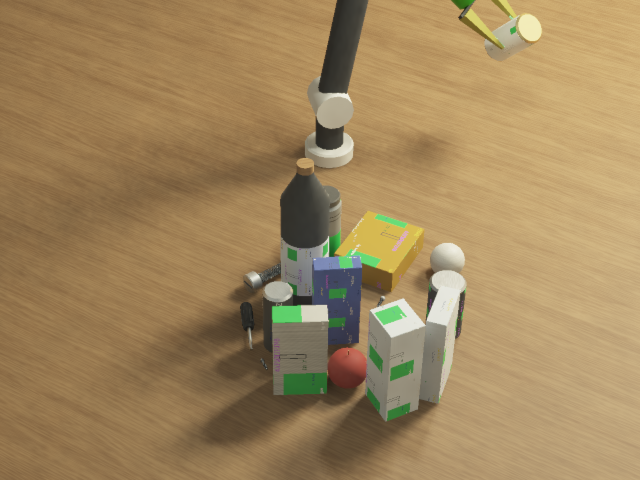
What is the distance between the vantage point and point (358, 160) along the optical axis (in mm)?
2653

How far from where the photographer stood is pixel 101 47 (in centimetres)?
299.7

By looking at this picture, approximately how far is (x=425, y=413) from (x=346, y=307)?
0.761 feet

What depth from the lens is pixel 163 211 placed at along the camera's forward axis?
2.510m

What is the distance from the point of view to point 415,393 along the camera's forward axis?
2.072m

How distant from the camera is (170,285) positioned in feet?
7.668

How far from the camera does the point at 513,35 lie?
253.4cm

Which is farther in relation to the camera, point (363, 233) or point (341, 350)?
point (363, 233)

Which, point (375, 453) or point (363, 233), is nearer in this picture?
point (375, 453)

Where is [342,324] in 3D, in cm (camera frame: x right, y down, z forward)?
(4.0, 15.1, 219.0)

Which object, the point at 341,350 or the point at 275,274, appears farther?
the point at 275,274

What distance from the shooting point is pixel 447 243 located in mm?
2344

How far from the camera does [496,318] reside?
2279 millimetres

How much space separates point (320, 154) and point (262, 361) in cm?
59.7

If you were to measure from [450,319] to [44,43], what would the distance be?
4.803 ft

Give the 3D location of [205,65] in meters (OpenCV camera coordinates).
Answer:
(-0.274, -0.418, 2.940)

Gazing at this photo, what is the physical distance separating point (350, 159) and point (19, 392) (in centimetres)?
89.8
